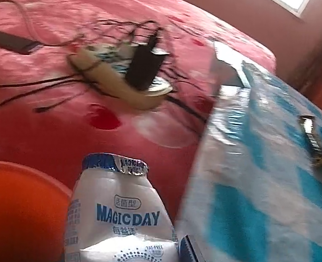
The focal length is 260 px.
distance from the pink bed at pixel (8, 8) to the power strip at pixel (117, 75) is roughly 50.2 cm
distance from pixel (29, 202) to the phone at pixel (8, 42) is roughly 37.2 cm
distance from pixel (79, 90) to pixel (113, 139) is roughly 11.5 cm
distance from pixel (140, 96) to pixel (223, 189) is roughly 24.5 cm
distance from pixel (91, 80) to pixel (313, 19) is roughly 263.1 cm
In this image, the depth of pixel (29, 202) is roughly 21.8 cm.
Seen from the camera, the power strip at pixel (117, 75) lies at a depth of 40.6 cm.
